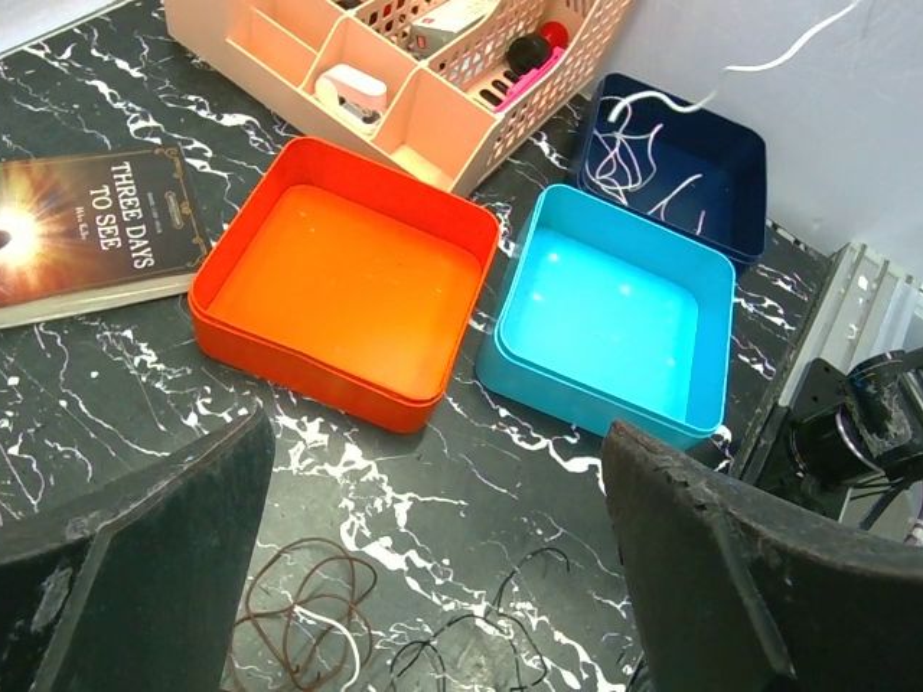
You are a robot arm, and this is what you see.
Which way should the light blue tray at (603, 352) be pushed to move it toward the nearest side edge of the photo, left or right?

right

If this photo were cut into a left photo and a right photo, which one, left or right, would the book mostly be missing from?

right

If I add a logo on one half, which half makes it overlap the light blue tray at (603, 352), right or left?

right

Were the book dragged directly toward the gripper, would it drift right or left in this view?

right

